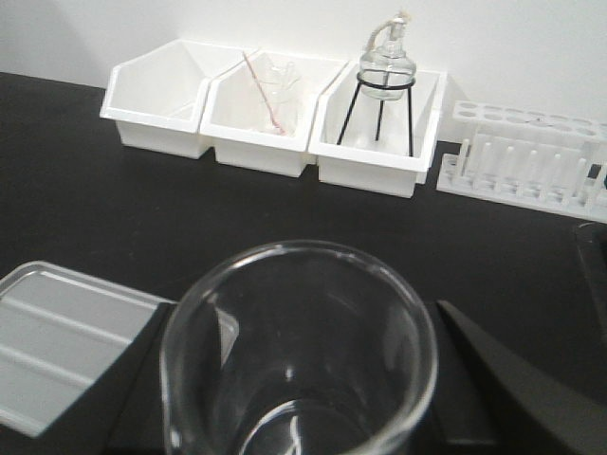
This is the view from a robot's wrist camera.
> Which is closest to the camera between pixel (233, 371) and pixel (29, 264)?
pixel (233, 371)
> what is distance of pixel (353, 88) to the camera
Roughly is fine. Don't use digits.
seven hundred twenty-four millimetres
> Which is at less depth: pixel (377, 173) or pixel (346, 406)?
pixel (346, 406)
> how about pixel (139, 67), is it farther than 1800 millimetres from the camera
(Y/N)
N
> What distance separates pixel (383, 197) from the camera? Roughly is fine. Don't use digits.
six hundred twenty-six millimetres
> I want to know how far pixel (383, 197) is from pixel (377, 173). Roughly is fine. Don't use digits.
thirty-four millimetres
